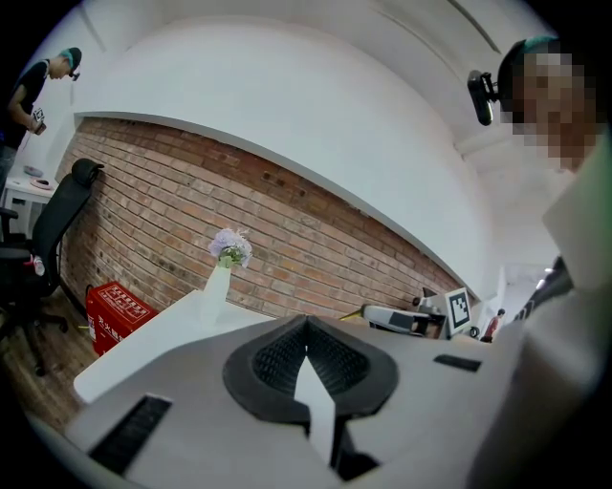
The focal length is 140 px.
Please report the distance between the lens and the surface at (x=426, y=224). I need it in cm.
Approx. 76.2 cm
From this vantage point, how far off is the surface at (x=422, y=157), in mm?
Approx. 710 mm
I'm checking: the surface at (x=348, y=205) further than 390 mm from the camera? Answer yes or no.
Yes
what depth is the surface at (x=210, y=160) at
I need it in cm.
Approx. 58.3 cm
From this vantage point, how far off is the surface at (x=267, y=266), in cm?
Approx. 66.4 cm
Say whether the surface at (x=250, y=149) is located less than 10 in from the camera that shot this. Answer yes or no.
No
